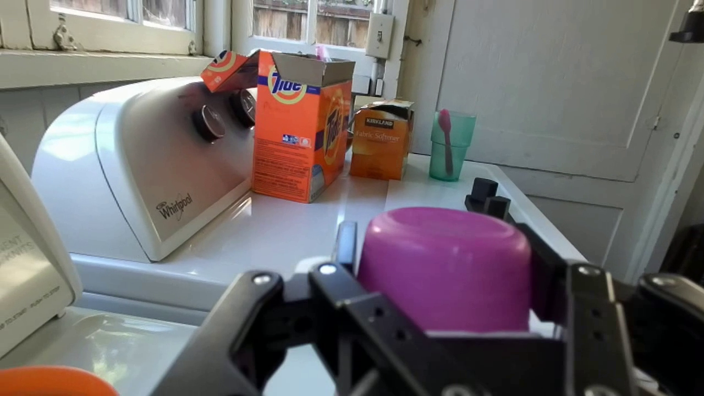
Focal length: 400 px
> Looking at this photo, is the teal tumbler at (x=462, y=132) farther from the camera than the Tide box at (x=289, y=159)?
yes
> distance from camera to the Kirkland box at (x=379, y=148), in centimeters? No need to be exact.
80 centimeters
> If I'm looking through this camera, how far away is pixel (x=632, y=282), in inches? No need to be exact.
51 inches
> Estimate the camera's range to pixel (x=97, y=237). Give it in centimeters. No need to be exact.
41 centimeters
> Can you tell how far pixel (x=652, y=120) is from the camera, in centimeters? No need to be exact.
118 centimeters
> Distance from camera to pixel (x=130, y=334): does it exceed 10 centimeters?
yes
